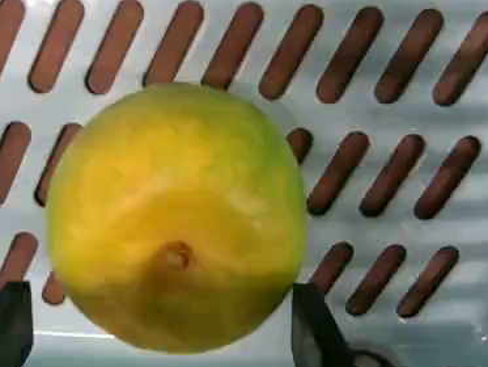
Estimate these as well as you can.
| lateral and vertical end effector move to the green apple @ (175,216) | right 5 mm; up 32 mm |
